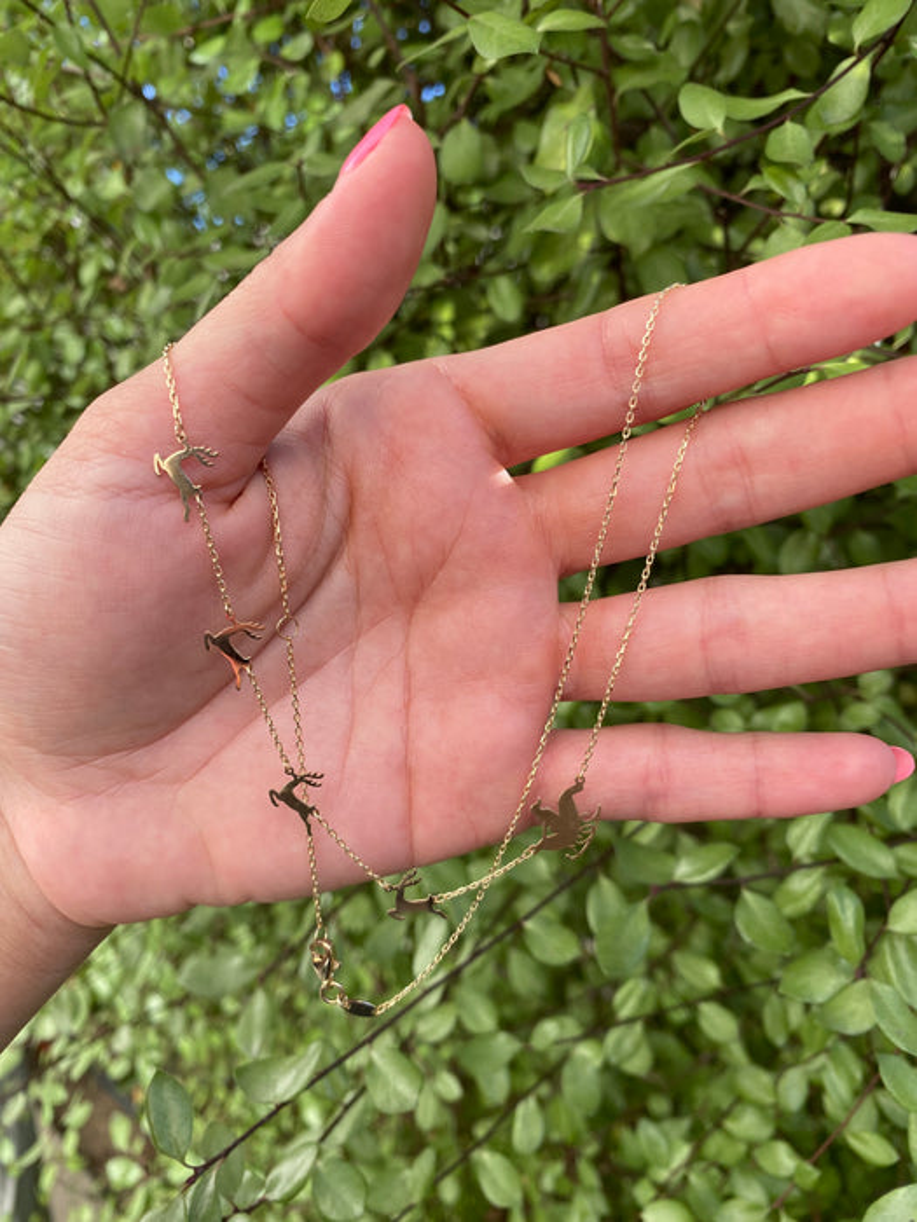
In this image, the depth of the reindeer charm near (566, 824) is roughly 17.4 cm.
Looking through the camera, the gold necklace is about 17.8 cm away.
From where the picture was taken, the point at (21, 545) is about 15.8 cm away.
